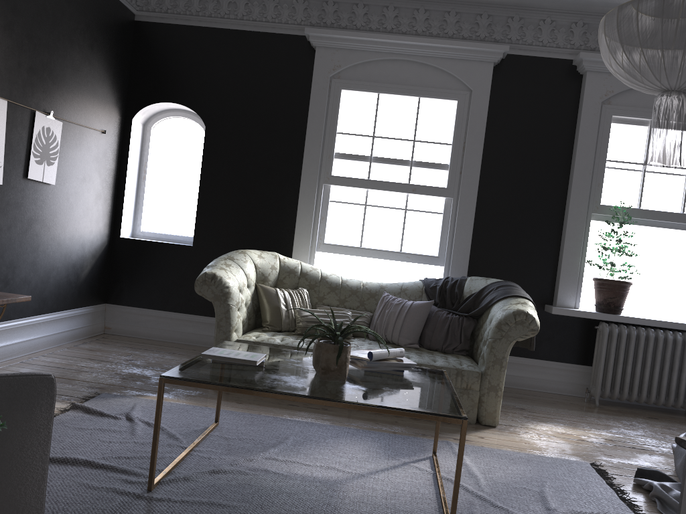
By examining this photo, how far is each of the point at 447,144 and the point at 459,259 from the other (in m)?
1.20

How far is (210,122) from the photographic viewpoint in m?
6.47

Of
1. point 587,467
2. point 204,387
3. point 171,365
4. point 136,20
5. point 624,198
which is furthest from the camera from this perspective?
point 136,20

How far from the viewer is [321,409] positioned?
459 centimetres

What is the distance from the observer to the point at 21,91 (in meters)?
4.77

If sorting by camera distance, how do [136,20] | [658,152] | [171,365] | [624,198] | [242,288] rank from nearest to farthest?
[658,152] < [242,288] < [171,365] < [624,198] < [136,20]

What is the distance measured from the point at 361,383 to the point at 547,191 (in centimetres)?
394

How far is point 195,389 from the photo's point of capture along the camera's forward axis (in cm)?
474

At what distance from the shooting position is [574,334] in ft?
20.4

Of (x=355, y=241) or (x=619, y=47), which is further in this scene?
(x=355, y=241)

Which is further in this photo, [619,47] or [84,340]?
[84,340]

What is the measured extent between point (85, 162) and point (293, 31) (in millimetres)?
2558

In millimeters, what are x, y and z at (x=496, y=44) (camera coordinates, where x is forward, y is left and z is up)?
(5952, -1541, 2250)

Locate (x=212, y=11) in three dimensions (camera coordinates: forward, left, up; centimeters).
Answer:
(638, 141, 276)

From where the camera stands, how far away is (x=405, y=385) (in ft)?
10.5

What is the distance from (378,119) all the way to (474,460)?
12.3 feet

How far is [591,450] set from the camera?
4.36 meters

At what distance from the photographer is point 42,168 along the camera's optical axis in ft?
16.9

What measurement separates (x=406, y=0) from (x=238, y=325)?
3.79 metres

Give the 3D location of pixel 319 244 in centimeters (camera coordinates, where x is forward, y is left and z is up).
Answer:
(635, 25, 26)

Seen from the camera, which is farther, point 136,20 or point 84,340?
point 136,20

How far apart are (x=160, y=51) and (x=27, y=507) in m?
5.77

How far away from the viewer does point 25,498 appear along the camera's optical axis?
172 centimetres
